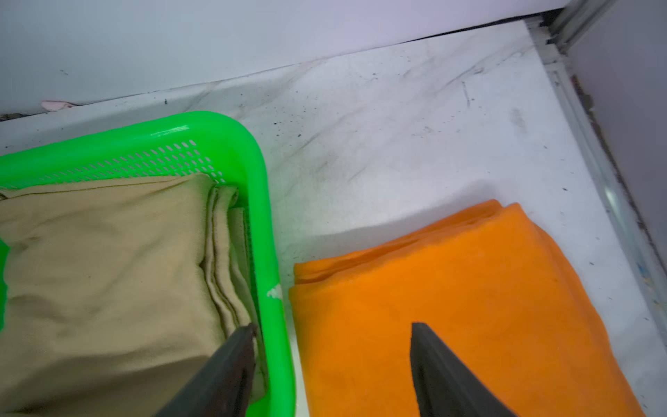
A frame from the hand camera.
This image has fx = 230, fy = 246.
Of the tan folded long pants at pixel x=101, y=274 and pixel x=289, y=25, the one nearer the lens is the tan folded long pants at pixel x=101, y=274.
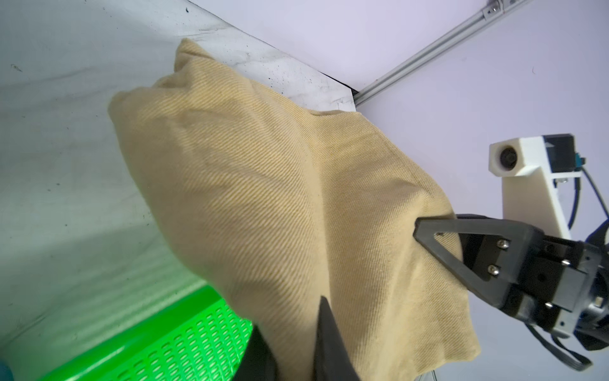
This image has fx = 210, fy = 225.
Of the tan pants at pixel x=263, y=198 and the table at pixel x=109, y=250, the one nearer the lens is the tan pants.
